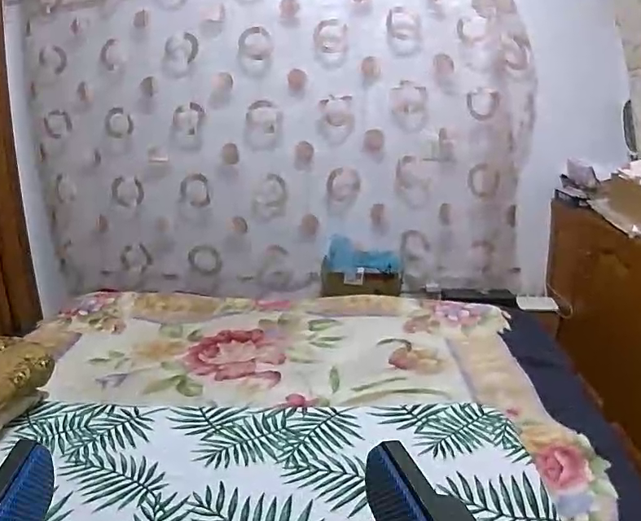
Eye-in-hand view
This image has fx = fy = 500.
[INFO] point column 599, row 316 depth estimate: 65.6 inches
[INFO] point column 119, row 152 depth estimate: 81.3 inches
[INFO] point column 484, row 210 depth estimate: 81.7 inches
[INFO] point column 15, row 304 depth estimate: 53.9 inches
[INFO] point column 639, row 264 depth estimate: 55.5 inches
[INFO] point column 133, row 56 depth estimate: 77.3 inches
